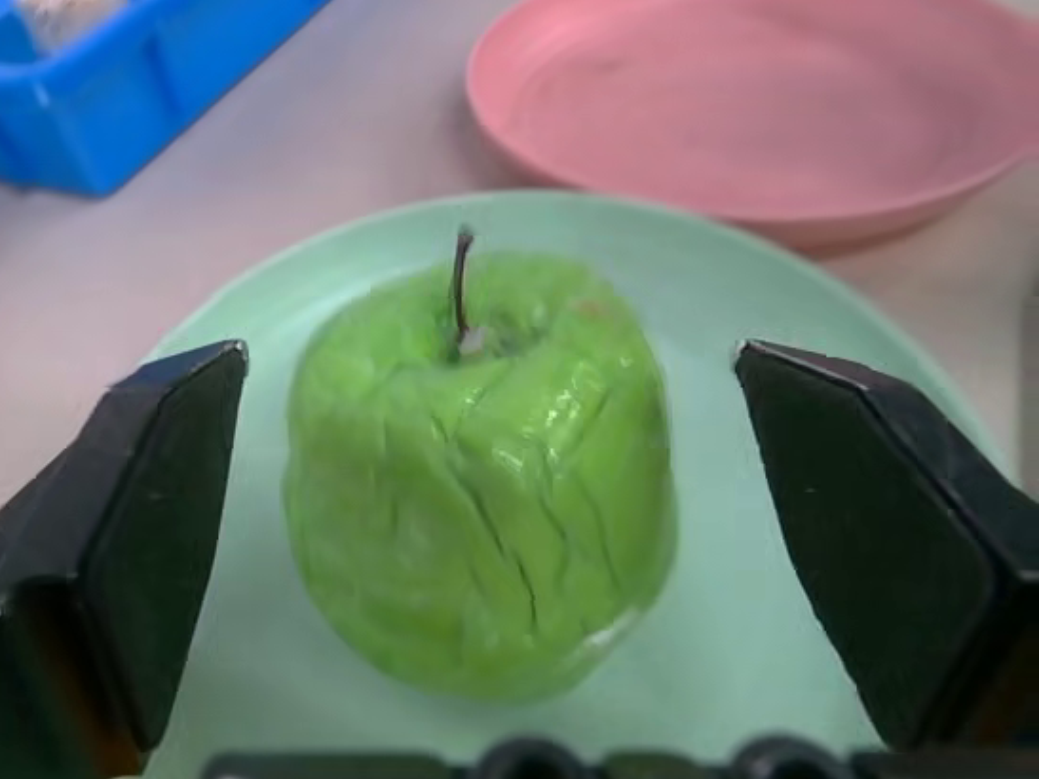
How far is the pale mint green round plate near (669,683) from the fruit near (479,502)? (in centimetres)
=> approx. 6.1 cm
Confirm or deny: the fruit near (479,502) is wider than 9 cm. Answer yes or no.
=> no
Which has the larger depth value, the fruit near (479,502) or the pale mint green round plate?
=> the pale mint green round plate
